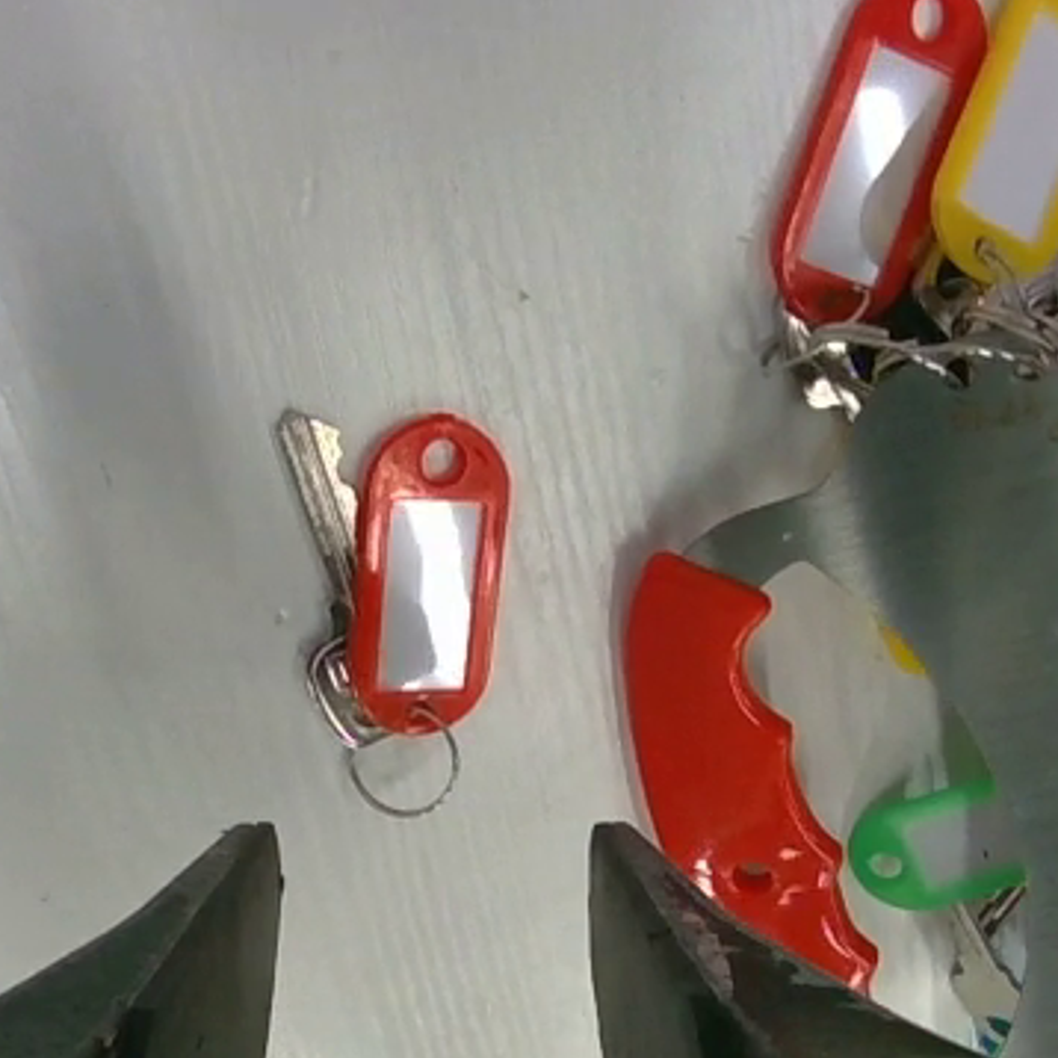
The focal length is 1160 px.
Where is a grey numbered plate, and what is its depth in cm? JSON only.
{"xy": [976, 512], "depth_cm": 16.0}
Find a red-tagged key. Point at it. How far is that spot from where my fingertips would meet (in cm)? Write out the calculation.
Where the fingertips would meet: pixel (428, 844), depth ≈ 14.9 cm
Red-tagged key: pixel (432, 512), depth ≈ 17.0 cm
Ahead = object depth − fingertip depth = 17.0 − 14.9 = 2.1 cm
Right of the fingertips ≈ 0.0 cm
Down from the fingertips ≈ -4.6 cm
Total distance = √(ahead² + right² + down²) = √(2.1² + 0.0² + (-4.6)²) = 5.1 cm
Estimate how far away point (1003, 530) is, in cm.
15.9
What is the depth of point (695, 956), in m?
0.10
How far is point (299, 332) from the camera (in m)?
0.16
